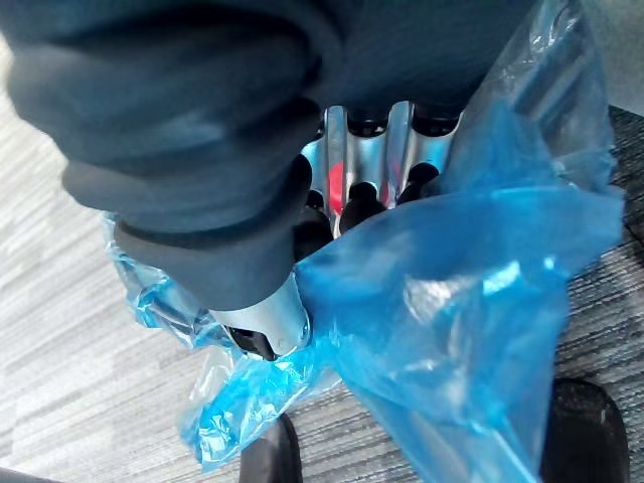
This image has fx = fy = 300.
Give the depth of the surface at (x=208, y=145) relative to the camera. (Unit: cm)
4.4 cm.
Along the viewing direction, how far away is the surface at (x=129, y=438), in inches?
22.2 in.
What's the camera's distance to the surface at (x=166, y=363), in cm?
57.8 cm.
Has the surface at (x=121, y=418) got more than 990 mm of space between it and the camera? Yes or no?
No.
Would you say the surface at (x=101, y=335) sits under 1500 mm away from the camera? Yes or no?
Yes.
